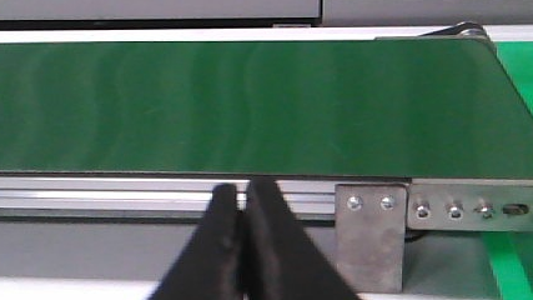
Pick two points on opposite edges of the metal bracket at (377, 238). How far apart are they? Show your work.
Real size ≈ 3.3 cm
Edge pixels: (336, 238), (403, 238)
Apparent size = 403 − 336 = 67 px
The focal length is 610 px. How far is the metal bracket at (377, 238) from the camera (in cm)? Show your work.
Depth = focal length × real size ÷ apparent size = 610 × 3.3 ÷ 67 = 30.0 cm
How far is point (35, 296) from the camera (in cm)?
34.4
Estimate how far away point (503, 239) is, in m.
0.303
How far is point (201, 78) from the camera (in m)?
0.396
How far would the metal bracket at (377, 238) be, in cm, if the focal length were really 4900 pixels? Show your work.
Depth = focal length × real size ÷ apparent size = 4900 × 3.3 ÷ 67 = 241.3 cm
